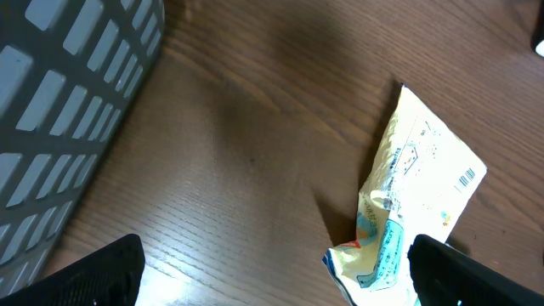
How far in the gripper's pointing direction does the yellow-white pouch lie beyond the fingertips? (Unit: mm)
144 mm
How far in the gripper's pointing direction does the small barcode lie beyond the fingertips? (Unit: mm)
156 mm
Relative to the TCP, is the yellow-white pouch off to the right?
Yes
